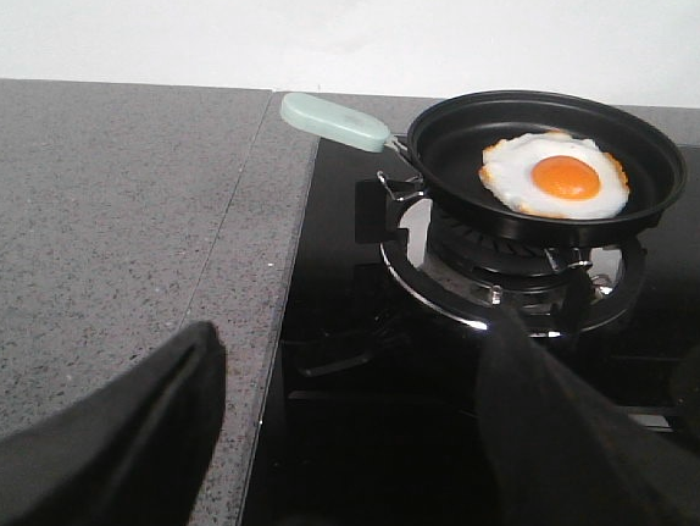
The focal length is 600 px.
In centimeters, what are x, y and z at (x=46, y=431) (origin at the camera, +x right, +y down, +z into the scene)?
(-3.7, 2.0, 7.6)

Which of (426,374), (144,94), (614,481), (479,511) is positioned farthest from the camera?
(144,94)

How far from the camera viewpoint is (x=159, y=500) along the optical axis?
88 millimetres

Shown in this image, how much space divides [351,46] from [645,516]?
597 millimetres

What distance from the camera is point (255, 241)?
432 millimetres

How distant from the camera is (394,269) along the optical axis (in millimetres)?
389

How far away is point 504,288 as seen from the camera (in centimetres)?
37.0

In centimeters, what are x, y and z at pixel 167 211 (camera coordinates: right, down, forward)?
(-13.9, -3.9, 45.9)

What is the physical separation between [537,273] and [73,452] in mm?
325

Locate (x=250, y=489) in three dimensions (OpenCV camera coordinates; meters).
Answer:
(-0.045, 0.103, 0.281)

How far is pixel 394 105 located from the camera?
0.618 meters

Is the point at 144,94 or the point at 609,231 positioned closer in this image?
the point at 609,231

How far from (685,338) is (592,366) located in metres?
0.068

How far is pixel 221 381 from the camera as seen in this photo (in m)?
0.113

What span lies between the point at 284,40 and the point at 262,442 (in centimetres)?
44.1

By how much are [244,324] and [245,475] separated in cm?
10.1

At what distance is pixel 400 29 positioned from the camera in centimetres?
59.4

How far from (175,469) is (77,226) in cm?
39.3

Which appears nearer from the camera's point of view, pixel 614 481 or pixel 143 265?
pixel 614 481

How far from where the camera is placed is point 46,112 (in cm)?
58.3

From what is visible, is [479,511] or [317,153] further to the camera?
[317,153]

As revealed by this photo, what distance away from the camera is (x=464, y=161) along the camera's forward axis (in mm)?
402

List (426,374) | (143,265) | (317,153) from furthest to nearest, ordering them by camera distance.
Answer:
(317,153), (143,265), (426,374)
